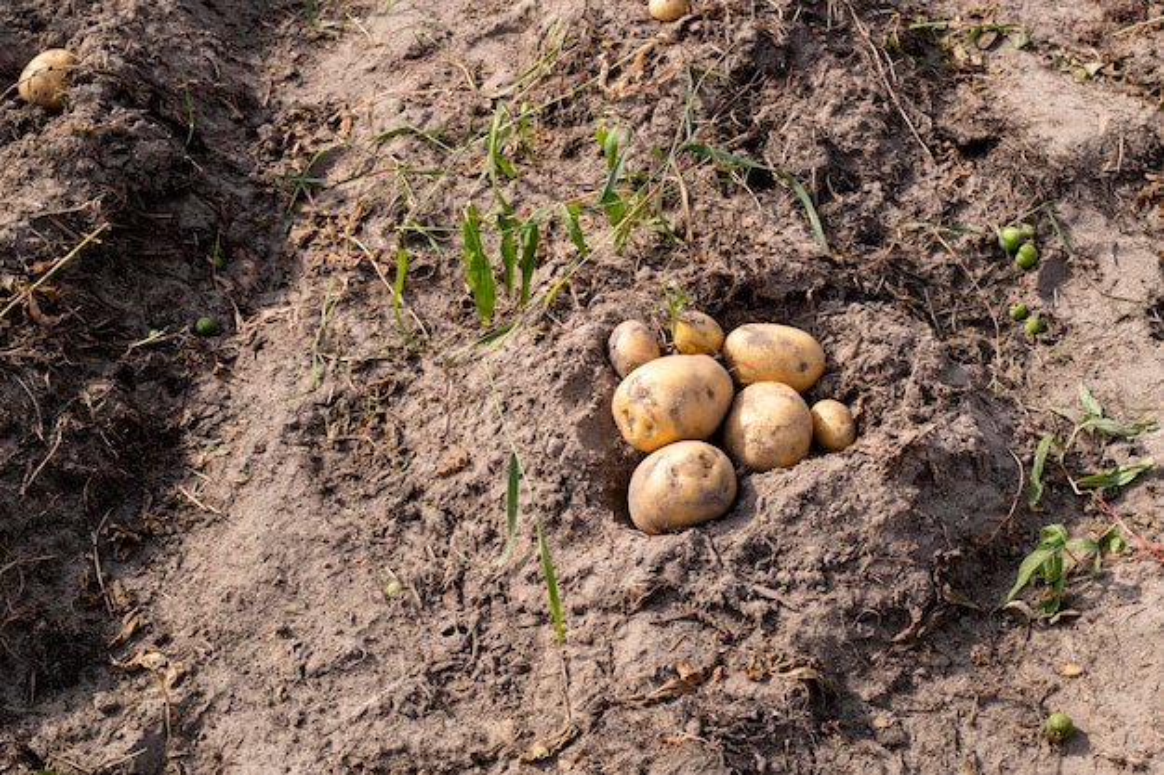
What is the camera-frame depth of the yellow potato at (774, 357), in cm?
310.2
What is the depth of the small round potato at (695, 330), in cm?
314.5
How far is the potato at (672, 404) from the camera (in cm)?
296.7
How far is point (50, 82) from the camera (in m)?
3.971
